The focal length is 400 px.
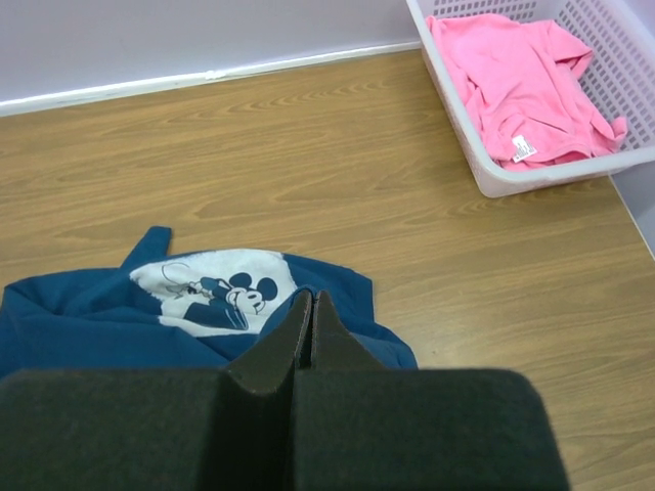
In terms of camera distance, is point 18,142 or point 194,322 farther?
point 18,142

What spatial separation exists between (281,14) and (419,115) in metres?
0.248

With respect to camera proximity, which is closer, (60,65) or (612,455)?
(612,455)

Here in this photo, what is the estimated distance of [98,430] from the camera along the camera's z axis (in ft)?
0.102

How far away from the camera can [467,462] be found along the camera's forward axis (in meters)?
0.029

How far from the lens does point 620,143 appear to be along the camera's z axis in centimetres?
51.2

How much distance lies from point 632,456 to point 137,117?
29.63 inches

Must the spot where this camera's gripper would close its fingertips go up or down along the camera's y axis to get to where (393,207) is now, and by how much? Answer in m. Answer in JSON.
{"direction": "up", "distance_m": 0.072}

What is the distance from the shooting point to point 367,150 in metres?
0.563

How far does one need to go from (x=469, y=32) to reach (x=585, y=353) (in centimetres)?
47.0

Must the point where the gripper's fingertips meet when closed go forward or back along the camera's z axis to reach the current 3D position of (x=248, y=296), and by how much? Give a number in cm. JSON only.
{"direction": "forward", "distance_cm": 30.0}

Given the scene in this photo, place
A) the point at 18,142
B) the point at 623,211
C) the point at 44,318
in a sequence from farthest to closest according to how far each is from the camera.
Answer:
the point at 18,142 > the point at 623,211 > the point at 44,318

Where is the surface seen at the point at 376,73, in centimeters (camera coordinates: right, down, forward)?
(7.1, -27.2, 62.4)

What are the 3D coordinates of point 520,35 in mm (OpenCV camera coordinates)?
(278, -311, 582)

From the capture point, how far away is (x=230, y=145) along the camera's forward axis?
0.577 m

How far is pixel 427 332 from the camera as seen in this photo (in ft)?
1.494

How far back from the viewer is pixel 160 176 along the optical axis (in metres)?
0.560

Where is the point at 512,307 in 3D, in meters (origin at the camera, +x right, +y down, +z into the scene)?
(0.211, 0.069, 0.463)

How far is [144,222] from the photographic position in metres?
0.532

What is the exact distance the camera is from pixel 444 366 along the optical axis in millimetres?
459

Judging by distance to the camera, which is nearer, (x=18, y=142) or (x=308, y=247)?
(x=308, y=247)

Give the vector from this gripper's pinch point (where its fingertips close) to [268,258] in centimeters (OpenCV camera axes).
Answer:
(-6.6, -0.7, 32.5)

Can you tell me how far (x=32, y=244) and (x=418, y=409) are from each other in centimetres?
63.6

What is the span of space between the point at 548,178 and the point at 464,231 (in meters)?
0.119

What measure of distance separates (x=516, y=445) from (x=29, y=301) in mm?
572

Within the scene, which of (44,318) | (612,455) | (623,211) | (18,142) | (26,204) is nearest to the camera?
(612,455)

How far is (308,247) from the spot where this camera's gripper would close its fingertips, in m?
0.358
